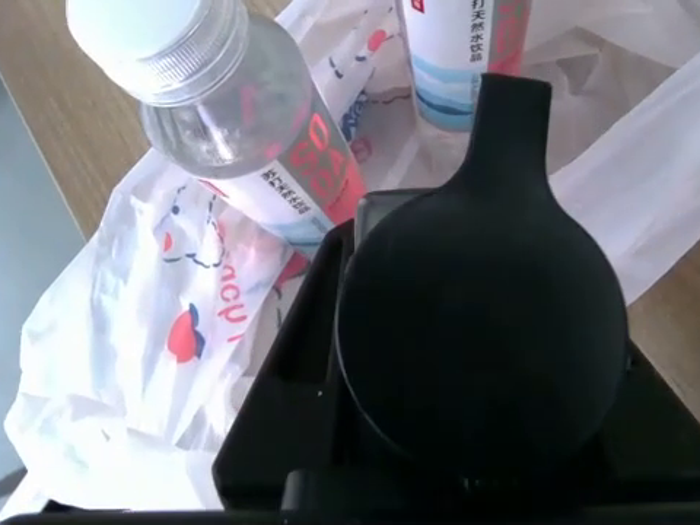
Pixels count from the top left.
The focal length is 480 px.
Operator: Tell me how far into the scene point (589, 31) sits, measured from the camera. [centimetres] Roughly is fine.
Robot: 27 centimetres
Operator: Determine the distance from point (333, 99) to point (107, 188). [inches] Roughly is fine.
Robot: 6 inches
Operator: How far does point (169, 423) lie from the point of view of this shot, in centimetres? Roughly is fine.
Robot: 24 centimetres
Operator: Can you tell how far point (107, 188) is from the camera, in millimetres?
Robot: 325 millimetres
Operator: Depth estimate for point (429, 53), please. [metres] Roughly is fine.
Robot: 0.20 metres
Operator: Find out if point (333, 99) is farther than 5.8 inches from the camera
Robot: Yes
